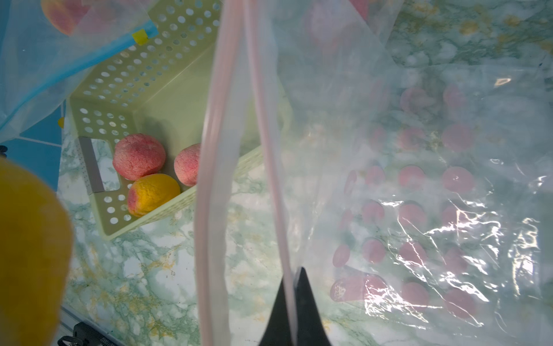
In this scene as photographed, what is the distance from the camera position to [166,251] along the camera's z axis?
318 mm

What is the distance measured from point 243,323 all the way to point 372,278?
0.627 ft

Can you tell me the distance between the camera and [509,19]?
196 millimetres

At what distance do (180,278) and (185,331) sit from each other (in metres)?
0.077

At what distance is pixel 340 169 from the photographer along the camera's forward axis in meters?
0.247

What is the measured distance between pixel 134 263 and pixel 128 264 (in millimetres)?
16

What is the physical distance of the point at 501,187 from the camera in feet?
0.641

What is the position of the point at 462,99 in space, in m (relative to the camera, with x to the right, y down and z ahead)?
(0.186, -0.069, 0.206)

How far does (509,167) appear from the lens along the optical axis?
0.636 ft

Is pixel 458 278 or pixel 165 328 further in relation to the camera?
pixel 165 328

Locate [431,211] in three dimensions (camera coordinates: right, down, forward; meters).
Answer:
(0.158, 0.044, 0.213)

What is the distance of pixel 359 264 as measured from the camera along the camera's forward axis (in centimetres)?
23.3

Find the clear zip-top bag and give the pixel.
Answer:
(419,186)

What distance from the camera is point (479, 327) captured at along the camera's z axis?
0.198 m

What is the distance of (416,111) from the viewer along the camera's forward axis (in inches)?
8.60

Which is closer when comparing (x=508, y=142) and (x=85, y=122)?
(x=508, y=142)

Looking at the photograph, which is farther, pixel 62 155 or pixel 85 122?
pixel 62 155

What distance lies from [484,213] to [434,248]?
5.8 centimetres
